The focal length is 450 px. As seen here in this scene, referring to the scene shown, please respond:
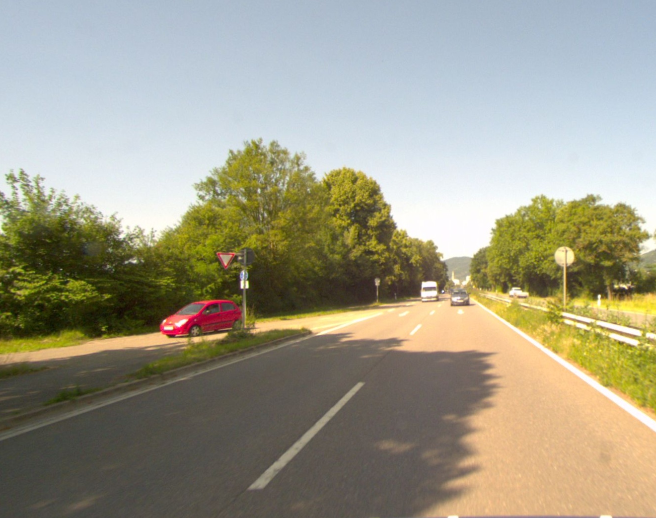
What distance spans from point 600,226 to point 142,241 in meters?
41.1

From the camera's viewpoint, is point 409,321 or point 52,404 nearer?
point 52,404

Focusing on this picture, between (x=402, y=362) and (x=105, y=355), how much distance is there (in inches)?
456

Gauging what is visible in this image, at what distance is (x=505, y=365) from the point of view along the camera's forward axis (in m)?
8.72

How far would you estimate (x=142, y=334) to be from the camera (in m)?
25.0

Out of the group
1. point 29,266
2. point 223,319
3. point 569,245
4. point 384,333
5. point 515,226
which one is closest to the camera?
point 384,333

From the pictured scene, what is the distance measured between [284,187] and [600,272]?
3709cm

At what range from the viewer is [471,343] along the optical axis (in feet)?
41.3

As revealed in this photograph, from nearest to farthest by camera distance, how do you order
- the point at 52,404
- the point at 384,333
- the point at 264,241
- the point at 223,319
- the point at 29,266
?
the point at 52,404 → the point at 384,333 → the point at 223,319 → the point at 29,266 → the point at 264,241

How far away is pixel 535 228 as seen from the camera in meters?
72.2

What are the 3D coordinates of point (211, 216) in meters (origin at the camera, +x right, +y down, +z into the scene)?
(-7.13, -2.76, 34.18)

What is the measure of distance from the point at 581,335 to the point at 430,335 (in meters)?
6.17

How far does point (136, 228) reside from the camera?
27.7 m

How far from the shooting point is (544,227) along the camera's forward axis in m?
71.4

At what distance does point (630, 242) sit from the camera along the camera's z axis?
42.6 metres

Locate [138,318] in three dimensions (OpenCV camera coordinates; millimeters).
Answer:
(-9038, 3127, 26527)

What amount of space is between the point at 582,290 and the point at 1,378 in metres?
58.8

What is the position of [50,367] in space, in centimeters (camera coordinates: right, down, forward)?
(-756, 322, 1561)

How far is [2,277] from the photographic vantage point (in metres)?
23.0

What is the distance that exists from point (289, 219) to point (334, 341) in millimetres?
25085

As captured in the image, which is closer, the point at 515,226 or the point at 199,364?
the point at 199,364

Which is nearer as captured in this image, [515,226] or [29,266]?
[29,266]

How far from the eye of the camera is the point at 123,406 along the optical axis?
828 cm
